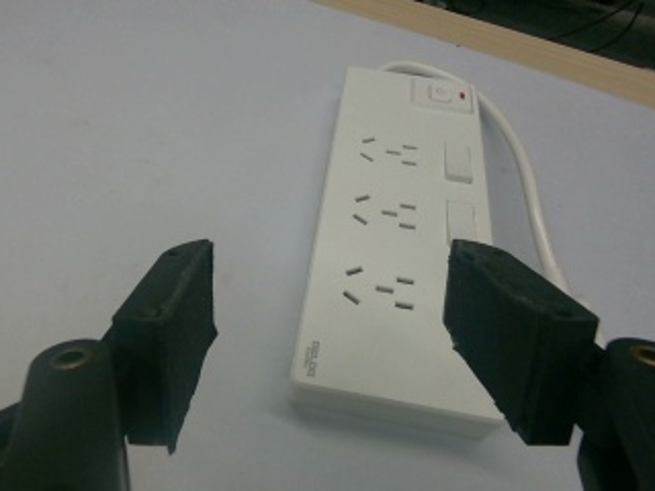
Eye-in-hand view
Q1. What's the distance from my viewpoint to the surface at x=236, y=442?
A1. 18.0 centimetres

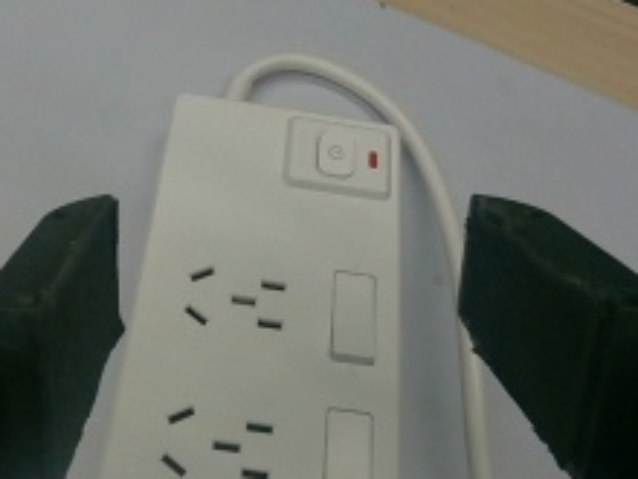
Q2. What's the distance from my viewpoint to the surface at x=204, y=71?
A2. 26.0 centimetres

